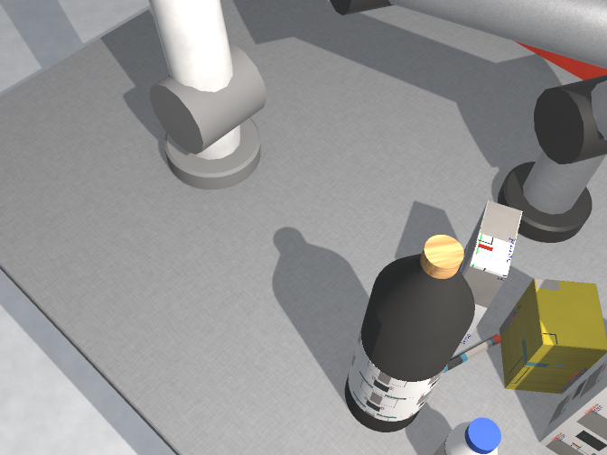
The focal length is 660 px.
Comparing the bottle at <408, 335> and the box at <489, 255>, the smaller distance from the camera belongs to the bottle.
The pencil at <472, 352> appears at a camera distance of 78 centimetres.
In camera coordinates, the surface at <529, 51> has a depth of 110 centimetres.
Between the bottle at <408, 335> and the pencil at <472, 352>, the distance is 28 centimetres.
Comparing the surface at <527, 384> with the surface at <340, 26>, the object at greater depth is the surface at <340, 26>.
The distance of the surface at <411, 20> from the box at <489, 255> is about 60 centimetres.
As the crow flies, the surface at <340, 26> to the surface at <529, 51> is 31 centimetres.
